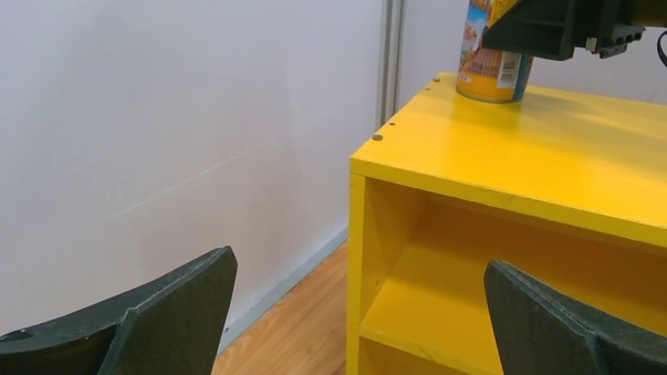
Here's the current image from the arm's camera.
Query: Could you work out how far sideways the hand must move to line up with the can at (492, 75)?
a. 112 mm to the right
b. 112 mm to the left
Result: a. 112 mm to the right
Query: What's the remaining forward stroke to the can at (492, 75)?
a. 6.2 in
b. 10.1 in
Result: b. 10.1 in
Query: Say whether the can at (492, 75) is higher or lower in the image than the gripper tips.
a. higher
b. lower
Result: a. higher
